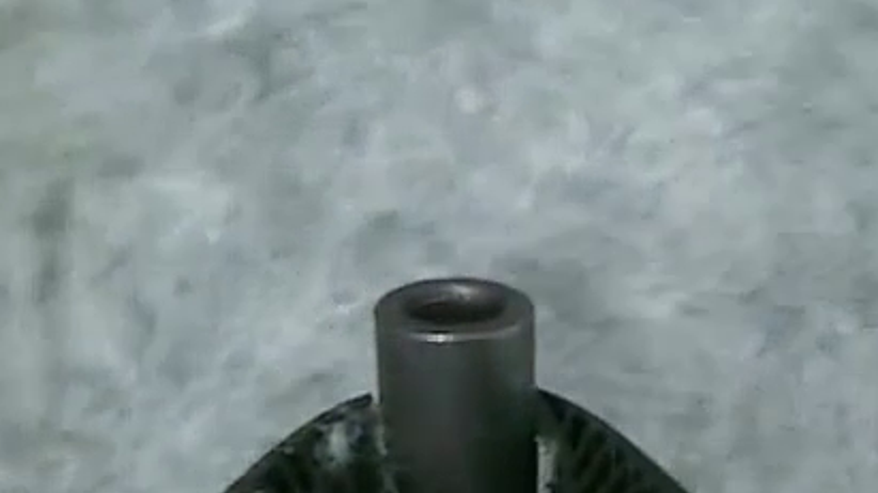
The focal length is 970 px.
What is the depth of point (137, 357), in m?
0.127
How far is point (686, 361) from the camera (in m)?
0.149
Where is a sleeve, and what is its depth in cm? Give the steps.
Position in the image: (456, 412)
Endpoints: (384, 441), (538, 437)
Apparent size = √((538 - 384)² + (441 - 437)²) = 154 px
True size ≈ 1.8 cm
Depth = focal length · true size / apparent size = 970 · 1.8 / 154 = 11.3 cm
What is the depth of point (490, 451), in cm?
11.1
